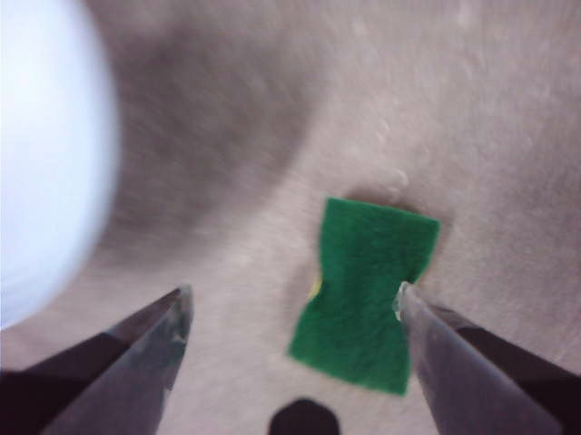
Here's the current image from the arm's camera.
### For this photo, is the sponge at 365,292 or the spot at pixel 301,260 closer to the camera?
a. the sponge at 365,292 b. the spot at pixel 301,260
a

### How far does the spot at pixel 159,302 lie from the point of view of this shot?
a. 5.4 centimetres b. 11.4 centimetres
b

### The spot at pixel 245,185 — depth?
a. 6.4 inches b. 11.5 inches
b

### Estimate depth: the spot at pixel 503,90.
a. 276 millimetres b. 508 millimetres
a

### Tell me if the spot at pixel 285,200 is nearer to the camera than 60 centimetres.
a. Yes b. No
a

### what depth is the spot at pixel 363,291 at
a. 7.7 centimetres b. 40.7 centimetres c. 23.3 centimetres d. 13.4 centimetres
c

